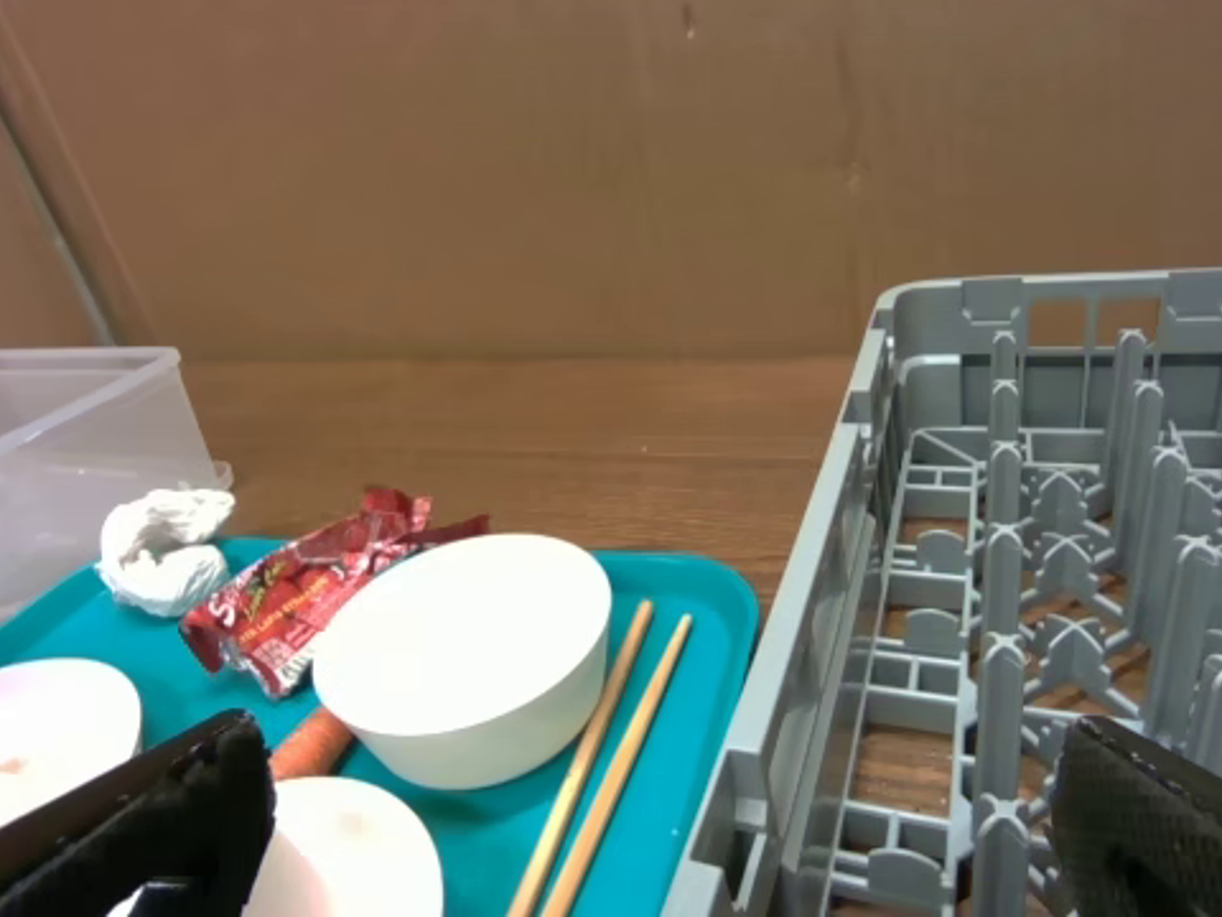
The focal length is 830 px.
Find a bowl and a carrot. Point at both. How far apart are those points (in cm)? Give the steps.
Bowl: at (459, 658), depth ≈ 32.9 cm
Carrot: at (306, 755), depth ≈ 31.9 cm
Offset in the image plane ≈ 6.7 cm
Depth offset = 32.9 − 31.9 = 1.0 cm
Total distance = √(offset in the image plane² + depth offset²) = √(6.7² + 1.0²) = 6.8 cm
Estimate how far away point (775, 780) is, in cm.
20.2
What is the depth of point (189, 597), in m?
0.45
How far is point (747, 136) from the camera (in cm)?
57.7
